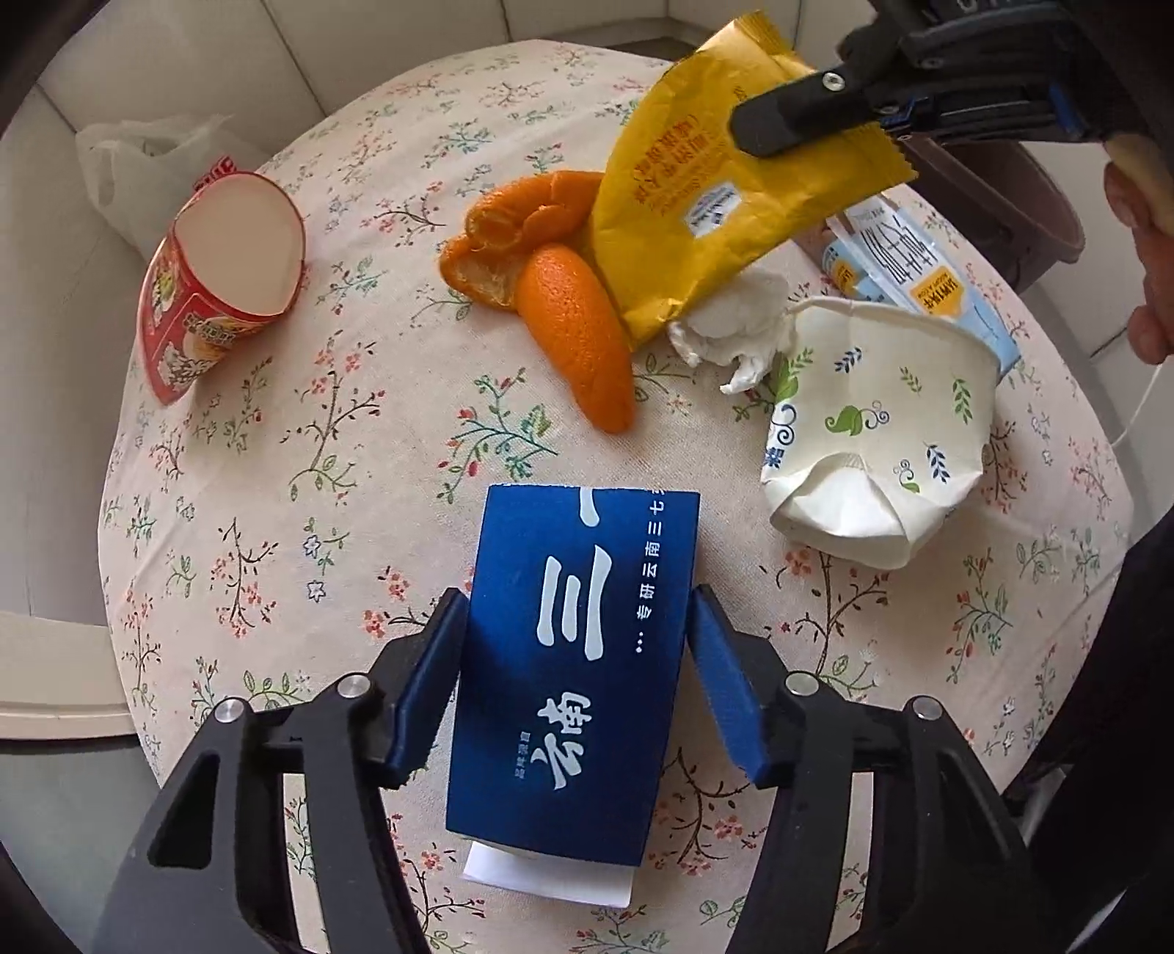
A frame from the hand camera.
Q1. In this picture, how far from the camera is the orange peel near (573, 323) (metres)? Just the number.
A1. 0.151

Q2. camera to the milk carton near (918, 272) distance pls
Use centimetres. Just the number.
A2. 14.2

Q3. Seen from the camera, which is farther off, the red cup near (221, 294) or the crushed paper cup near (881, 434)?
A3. red cup

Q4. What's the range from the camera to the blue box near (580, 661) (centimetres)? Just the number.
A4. 10.7

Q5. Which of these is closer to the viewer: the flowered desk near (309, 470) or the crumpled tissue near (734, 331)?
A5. crumpled tissue

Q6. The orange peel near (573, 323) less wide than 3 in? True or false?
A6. true

